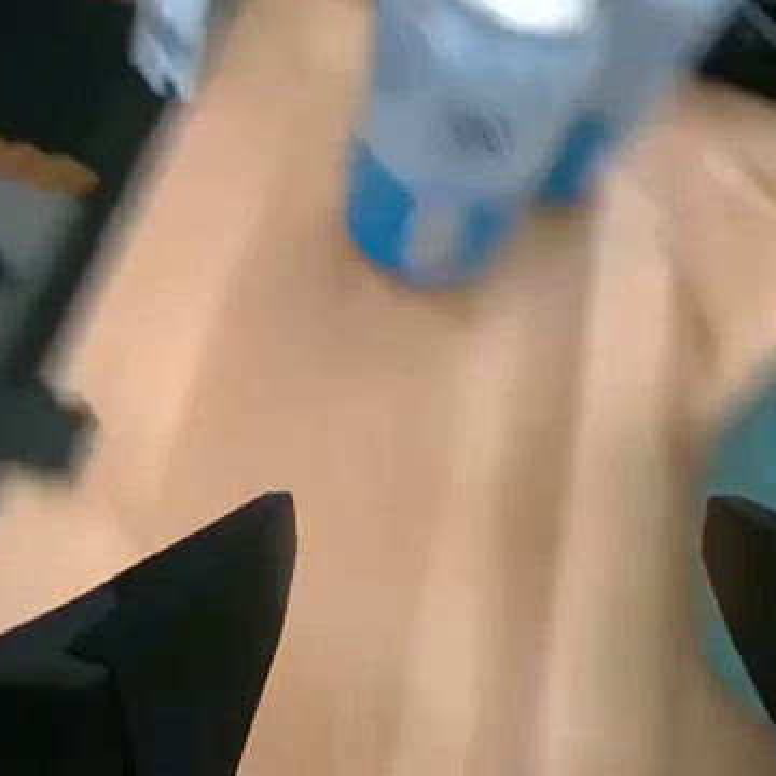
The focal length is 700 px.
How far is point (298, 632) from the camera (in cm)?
21.8
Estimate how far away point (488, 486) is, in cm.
25.0
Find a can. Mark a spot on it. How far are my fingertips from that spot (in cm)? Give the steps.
Where the fingertips would meet: at (497, 512), depth ≈ 10.9 cm
Can: at (481, 61), depth ≈ 17.7 cm
Forward = object depth - fingertip depth = 17.7 - 10.9 = 6.8 cm
Right of the fingertips ≈ 0.3 cm
Down from the fingertips ≈ -10.3 cm
Total distance = sqrt(forward^2 + right^2 + down^2) = sqrt(6.8^2 + 0.3^2 + (-10.3)^2) = 12.3 cm
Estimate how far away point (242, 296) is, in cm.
25.8
